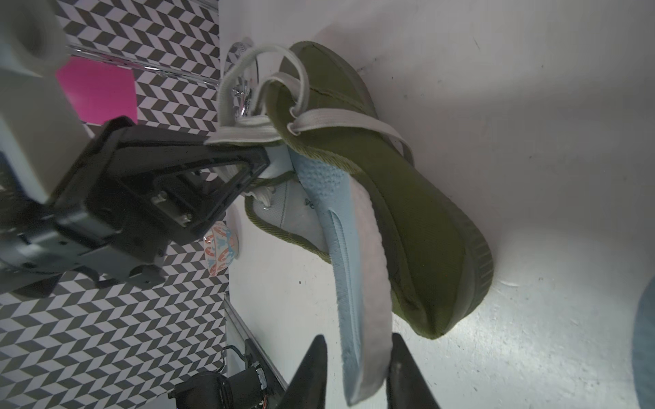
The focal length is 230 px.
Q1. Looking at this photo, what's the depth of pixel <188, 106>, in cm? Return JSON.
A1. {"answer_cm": 59}

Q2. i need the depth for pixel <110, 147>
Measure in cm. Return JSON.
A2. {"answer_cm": 13}

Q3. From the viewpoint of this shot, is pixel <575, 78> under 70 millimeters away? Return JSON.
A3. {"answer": false}

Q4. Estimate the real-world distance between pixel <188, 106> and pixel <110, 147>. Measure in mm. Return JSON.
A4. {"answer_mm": 558}

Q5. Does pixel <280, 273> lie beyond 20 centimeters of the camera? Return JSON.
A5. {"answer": true}

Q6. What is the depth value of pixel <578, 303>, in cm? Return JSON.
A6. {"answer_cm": 11}

